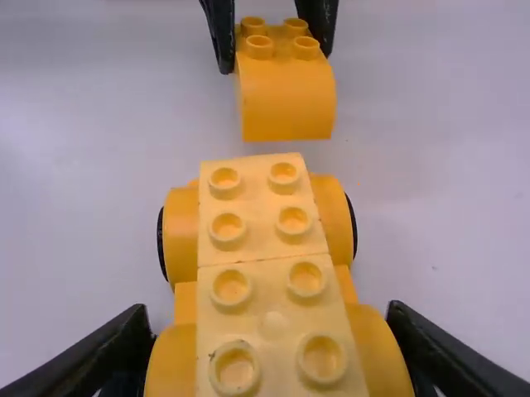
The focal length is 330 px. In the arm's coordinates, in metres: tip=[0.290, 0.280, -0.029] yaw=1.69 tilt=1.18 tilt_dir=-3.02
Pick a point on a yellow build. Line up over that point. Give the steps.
Yellow build: pixel (271, 320)
Going straight down, the gripper lands at: (268, 321)
Offset right in the picture ≈ 0.001 m
Offset up in the picture ≈ -0.011 m
Picture right, in the arm's axes = (cos(yaw), sin(yaw)) = (cos(1.69), sin(1.69)) = (-0.119, 0.993)
Picture up, in the arm's axes = (-sin(yaw), cos(yaw)) = (-0.993, -0.119)
Move = offset right × picture right + offset up × picture up = 0.001 × (-0.119, 0.993) + (-0.011) × (-0.993, -0.119) = (0.011, 0.002) m
Goal = tip + move = (0.290, 0.280) + (0.011, 0.002) = (0.301, 0.282) m
Length of the move = √(0.011² + 0.002²) = 0.011 m
Lined up before moving (within 0.02 m)? 0.011 < 0.02, so yes
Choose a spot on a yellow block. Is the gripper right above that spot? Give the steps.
Yellow block: pixel (286, 95)
Going straight down, the gripper lands at: (268, 321)
Offset right in the picture ≈ 0.006 m
Offset up in the picture ≈ 0.060 m
Picture right, in the arm's axes = (cos(yaw), sin(yaw)) = (cos(1.69), sin(1.69)) = (-0.119, 0.993)
Picture up, in the arm's axes = (-sin(yaw), cos(yaw)) = (-0.993, -0.119)
Move = offset right × picture right + offset up × picture up = 0.006 × (-0.119, 0.993) + 0.060 × (-0.993, -0.119) = (-0.060, -0.001) m
Goal = tip + move = (0.290, 0.280) + (-0.060, -0.001) = (0.230, 0.279) m
Length of the move = √((-0.060)² + (-0.001)²) = 0.060 m
Lined up (within 0.02 m)? 0.060 ≥ 0.02, so no
